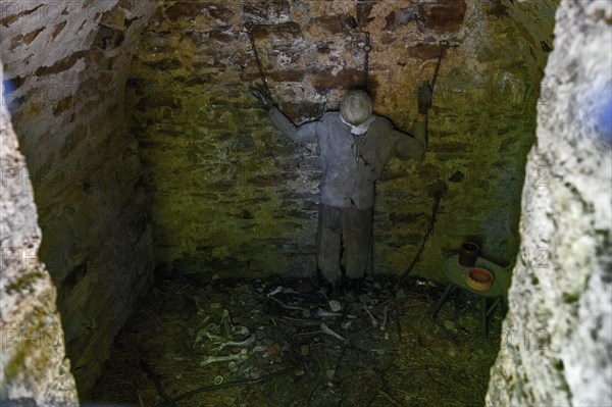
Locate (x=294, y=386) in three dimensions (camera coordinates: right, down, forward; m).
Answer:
(-0.08, 1.19, 3.41)

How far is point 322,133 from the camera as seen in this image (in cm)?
358

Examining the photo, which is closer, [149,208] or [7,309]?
[7,309]

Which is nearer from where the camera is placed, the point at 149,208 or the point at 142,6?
the point at 142,6

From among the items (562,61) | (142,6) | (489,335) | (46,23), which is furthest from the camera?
(489,335)

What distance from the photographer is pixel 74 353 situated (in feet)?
10.1

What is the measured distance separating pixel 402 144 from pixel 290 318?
5.00 feet

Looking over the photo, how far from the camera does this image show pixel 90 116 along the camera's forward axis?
318 cm

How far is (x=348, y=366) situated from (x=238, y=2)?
2.49m

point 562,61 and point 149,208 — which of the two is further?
point 149,208

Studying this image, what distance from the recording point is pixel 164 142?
3.87 metres

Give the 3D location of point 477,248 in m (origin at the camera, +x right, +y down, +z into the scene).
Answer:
(1.25, 0.33, 3.81)

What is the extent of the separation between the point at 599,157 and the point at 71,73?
2618mm

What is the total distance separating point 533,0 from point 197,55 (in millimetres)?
2087

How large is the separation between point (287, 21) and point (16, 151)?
2507mm

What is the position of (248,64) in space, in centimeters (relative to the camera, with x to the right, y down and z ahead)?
(-39, -94, 357)

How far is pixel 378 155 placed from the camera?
11.9ft

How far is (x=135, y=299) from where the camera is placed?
395 centimetres

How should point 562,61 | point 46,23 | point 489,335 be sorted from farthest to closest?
point 489,335, point 46,23, point 562,61

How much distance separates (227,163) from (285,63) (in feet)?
2.86

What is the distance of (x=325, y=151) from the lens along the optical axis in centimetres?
361

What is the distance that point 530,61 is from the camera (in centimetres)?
348

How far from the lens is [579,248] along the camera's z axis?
105cm
